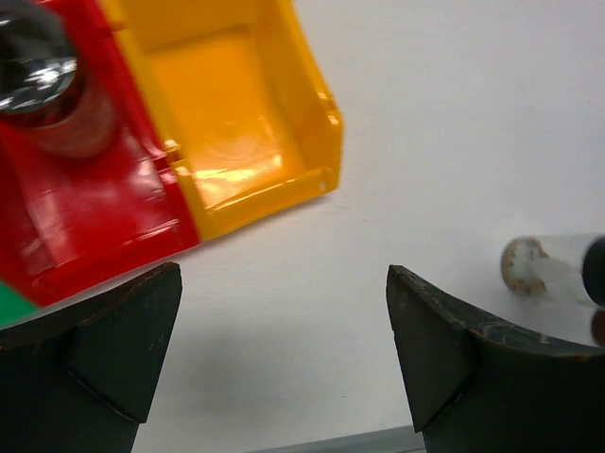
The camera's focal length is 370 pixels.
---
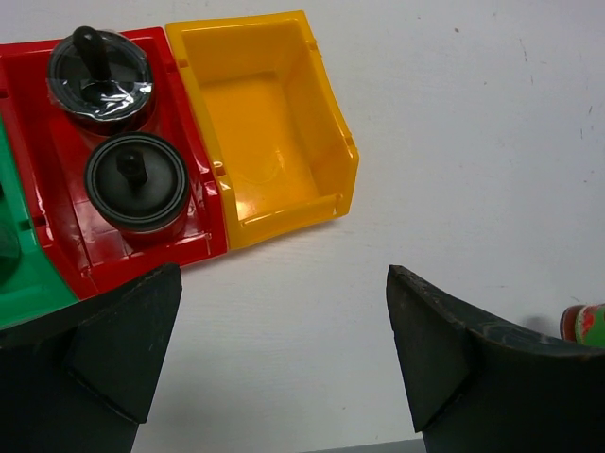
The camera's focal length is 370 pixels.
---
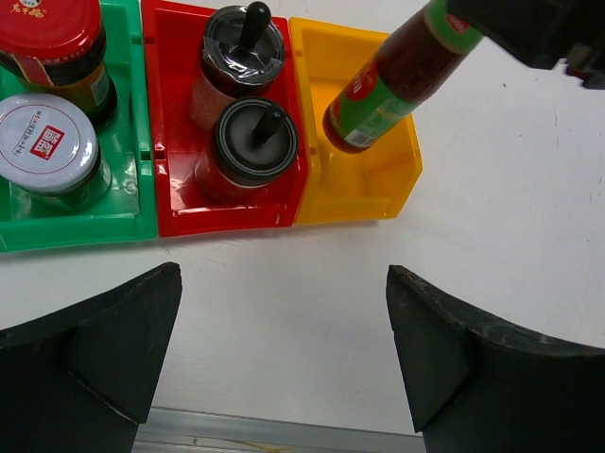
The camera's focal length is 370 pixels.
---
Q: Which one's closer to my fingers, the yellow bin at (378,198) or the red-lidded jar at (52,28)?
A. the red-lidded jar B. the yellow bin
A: A. the red-lidded jar
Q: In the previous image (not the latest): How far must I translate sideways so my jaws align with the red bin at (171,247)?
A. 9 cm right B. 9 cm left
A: B. 9 cm left
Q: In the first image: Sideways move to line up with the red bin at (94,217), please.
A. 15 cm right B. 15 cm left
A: B. 15 cm left
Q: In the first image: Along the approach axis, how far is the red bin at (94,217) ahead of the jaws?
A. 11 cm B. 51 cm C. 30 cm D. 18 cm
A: A. 11 cm
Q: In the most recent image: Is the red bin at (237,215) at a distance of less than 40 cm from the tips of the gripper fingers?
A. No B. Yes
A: B. Yes
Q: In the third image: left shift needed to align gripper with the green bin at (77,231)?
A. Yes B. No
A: A. Yes
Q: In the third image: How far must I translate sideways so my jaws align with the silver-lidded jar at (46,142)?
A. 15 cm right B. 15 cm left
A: B. 15 cm left
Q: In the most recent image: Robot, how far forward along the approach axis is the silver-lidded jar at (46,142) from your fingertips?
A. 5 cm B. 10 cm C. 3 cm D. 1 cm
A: B. 10 cm
